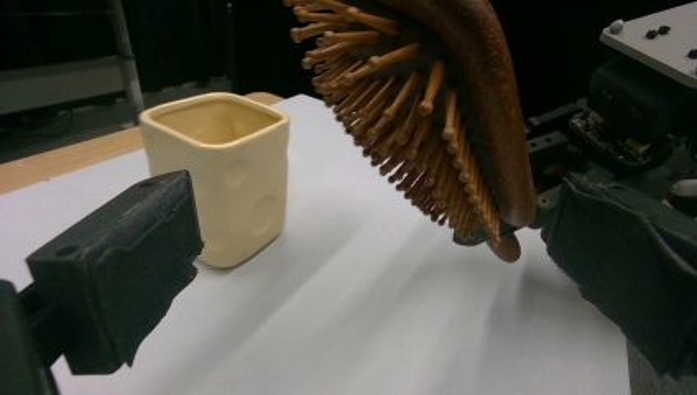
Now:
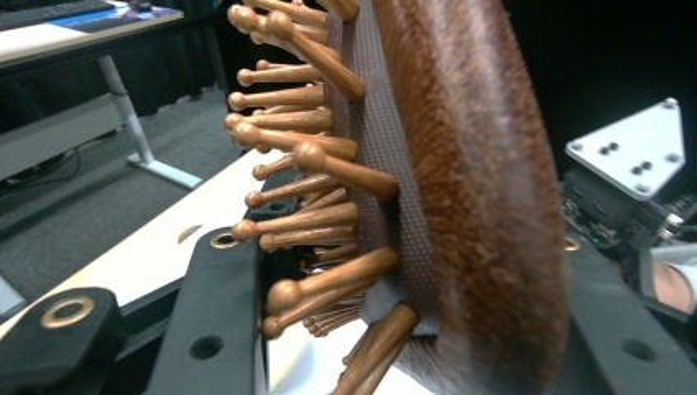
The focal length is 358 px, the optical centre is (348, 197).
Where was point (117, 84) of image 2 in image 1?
[125, 47]
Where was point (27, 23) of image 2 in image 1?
out of view
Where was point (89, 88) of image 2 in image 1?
[96, 45]
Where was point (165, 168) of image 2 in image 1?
hidden
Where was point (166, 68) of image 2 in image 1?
[178, 49]
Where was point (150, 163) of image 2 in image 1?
hidden
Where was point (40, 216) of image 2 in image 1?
hidden
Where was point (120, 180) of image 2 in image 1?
hidden
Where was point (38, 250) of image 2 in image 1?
hidden
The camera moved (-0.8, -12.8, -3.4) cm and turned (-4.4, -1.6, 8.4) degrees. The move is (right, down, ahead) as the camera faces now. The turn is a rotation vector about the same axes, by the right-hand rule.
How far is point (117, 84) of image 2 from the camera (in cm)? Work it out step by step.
Match in image 1: (125, 47)
Lens distortion: small
Corrected for the turn = (125, 47) rotated by (4.4, 1.6, -8.4) degrees = (110, 51)
Parallax in y = 51 − 84 = -33 px
Pixels from centre = 51 − 197 = -146 px
Depth = (focal length × move down − pixels from centre × move ahead) / parallax = (358 × (-12.8) − (-146) × (-3.4)) / (-33) = (-4582.4 − 496.4) / (-33) = -5078.8 / (-33) = 153.9 cm
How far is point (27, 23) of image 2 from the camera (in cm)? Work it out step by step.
Match in image 1: out of view, so can't triangulate
Depth ≈ 110.7 cm
